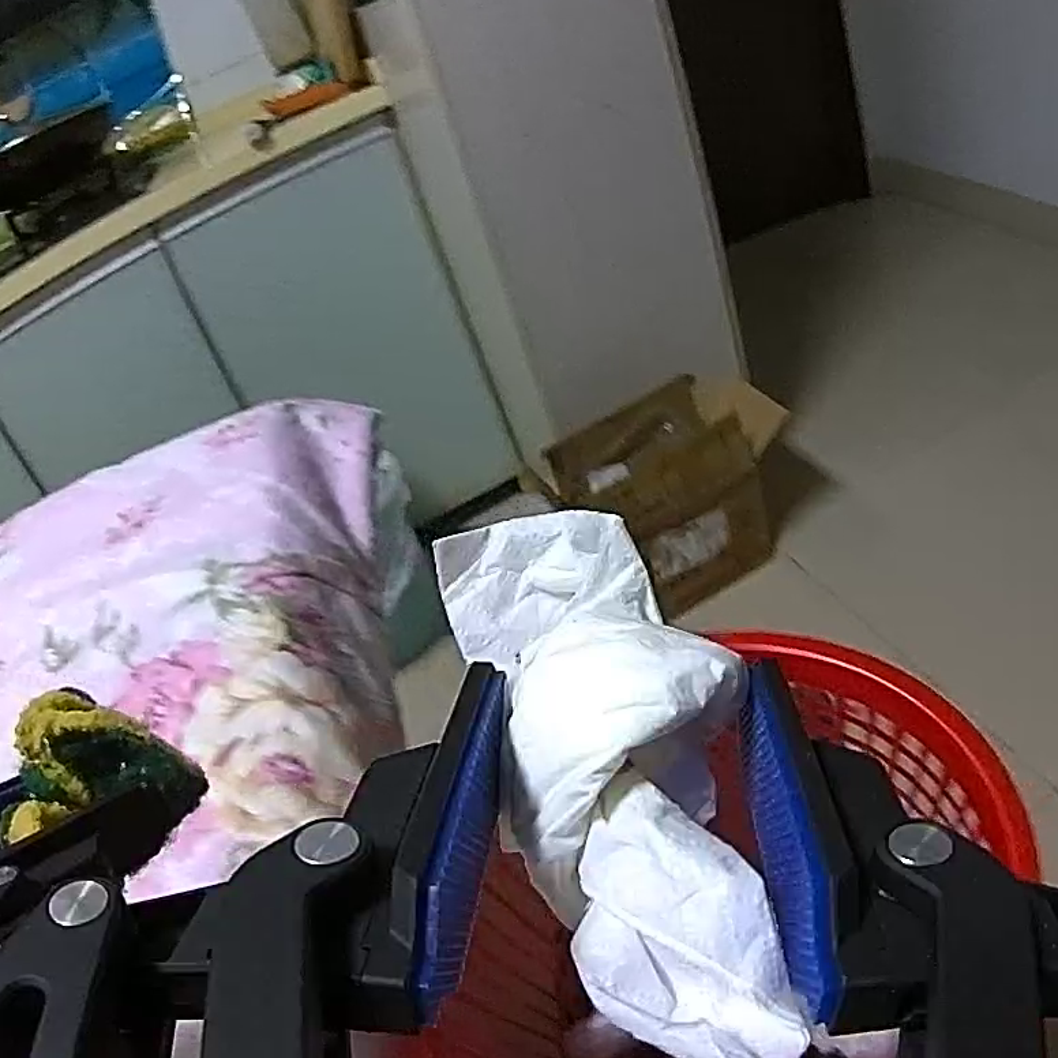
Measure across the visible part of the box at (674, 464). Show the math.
Actual size ≈ 29.7 cm
Edge pixels: (637, 399), (739, 576)
Size in pixels = √((739 - 637)² + (576 - 399)²) = 204 px
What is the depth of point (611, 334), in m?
1.140
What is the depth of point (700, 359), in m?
1.229
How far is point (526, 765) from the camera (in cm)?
10.5
